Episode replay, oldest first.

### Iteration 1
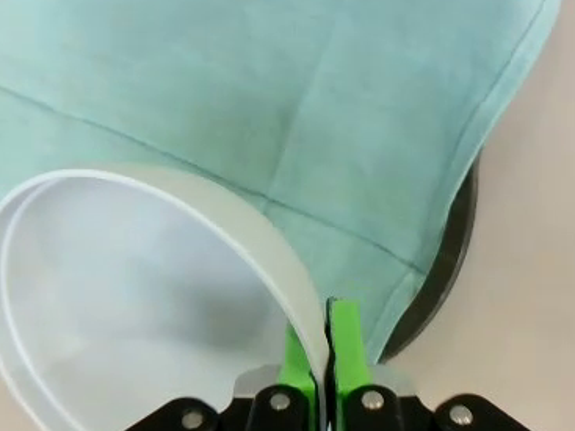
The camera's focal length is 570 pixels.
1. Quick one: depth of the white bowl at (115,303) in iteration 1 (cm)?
~17.4 cm.

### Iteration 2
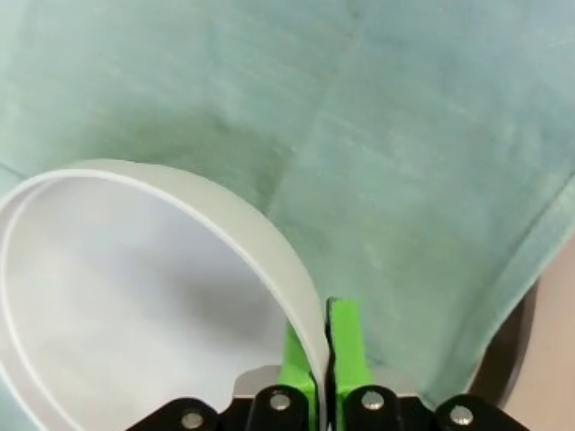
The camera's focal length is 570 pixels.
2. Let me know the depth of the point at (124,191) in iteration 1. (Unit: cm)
~15.4 cm.

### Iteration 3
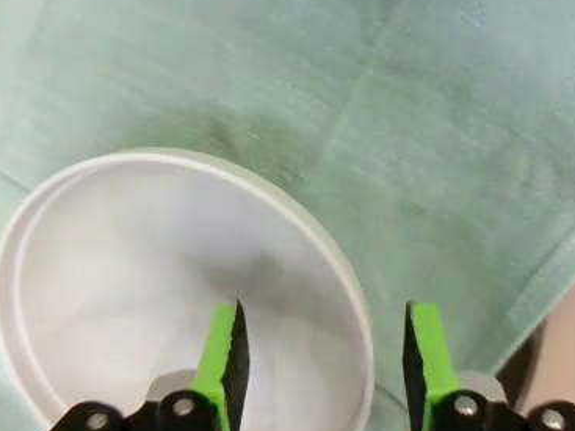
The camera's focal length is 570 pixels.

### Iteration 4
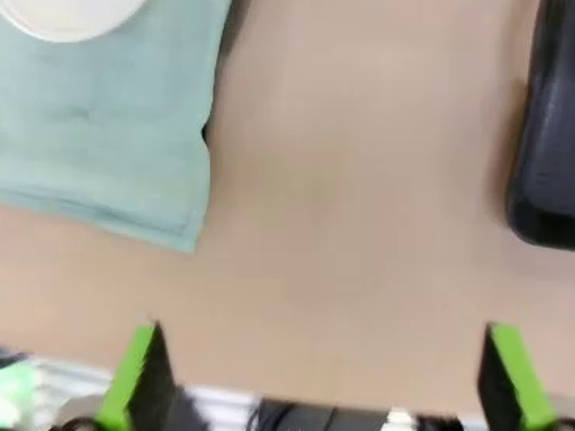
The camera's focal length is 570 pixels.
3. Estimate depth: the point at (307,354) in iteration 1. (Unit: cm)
~12.2 cm.

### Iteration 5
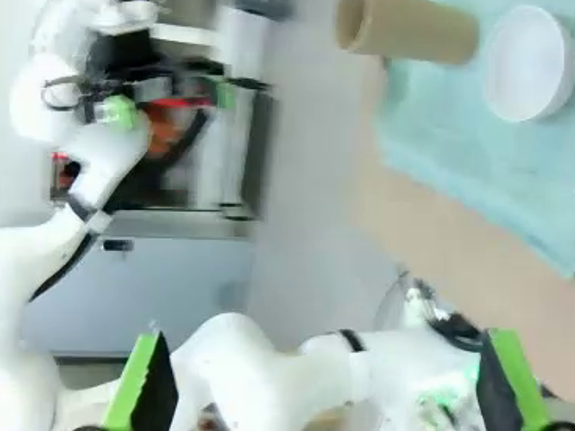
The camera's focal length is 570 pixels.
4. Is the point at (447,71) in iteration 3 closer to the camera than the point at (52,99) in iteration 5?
Yes.
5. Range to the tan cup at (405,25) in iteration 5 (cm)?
~58.6 cm.
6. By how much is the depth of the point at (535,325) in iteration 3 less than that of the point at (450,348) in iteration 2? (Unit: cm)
2.7 cm.
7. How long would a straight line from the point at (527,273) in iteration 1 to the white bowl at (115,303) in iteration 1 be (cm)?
~20.6 cm.
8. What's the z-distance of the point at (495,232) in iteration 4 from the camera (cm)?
~38.7 cm.
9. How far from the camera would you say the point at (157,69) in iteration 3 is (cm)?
~18.1 cm.
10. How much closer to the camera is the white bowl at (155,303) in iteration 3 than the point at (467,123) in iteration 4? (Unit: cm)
18.9 cm.
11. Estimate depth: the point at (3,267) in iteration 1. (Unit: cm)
~16.2 cm.
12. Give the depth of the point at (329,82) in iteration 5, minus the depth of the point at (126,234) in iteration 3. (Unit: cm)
283.3 cm.
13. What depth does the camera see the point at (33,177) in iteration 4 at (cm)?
~36.1 cm.
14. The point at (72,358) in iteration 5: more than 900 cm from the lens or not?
No.
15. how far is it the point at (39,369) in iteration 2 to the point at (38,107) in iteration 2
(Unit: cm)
~9.3 cm.
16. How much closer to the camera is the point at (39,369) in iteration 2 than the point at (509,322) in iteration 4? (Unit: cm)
23.6 cm.
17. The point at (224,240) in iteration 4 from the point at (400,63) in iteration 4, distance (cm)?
~16.7 cm.
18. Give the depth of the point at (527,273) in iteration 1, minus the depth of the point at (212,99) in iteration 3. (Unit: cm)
9.5 cm.
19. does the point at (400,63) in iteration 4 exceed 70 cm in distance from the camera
No.
